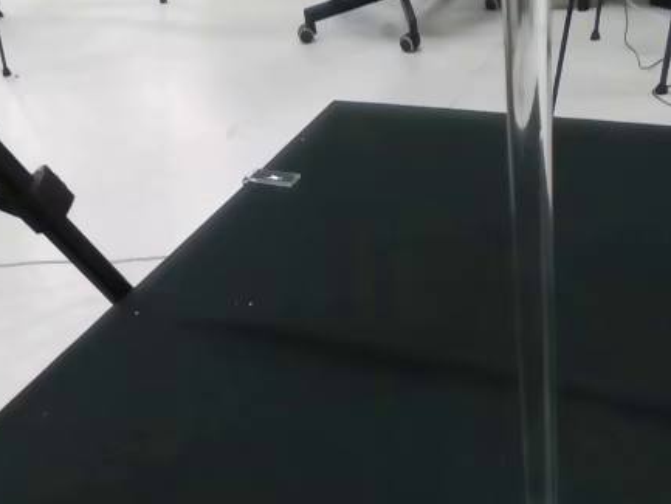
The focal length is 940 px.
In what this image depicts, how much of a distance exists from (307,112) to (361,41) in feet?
1.545

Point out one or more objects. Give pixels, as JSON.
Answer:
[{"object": "rod", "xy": [532, 278]}]

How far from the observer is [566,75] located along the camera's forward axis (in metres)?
2.491

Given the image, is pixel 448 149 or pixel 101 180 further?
pixel 101 180

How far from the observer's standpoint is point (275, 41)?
9.913ft

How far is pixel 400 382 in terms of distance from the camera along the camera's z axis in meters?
0.556

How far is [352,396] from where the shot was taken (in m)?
0.552

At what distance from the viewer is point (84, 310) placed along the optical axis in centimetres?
184.0

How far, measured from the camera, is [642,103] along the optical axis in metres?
2.306

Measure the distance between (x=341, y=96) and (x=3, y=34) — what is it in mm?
1435

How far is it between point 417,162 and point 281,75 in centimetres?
207.9

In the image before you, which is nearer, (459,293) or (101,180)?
(459,293)

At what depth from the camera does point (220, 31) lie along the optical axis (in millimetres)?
3152

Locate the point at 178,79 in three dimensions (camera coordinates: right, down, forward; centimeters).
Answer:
(-46.3, -51.0, 287.2)

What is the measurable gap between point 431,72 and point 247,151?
59.4cm

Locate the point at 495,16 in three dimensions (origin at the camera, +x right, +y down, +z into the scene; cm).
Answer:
(49.1, -72.3, 293.3)

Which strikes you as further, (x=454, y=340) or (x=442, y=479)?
(x=454, y=340)

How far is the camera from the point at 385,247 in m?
0.677
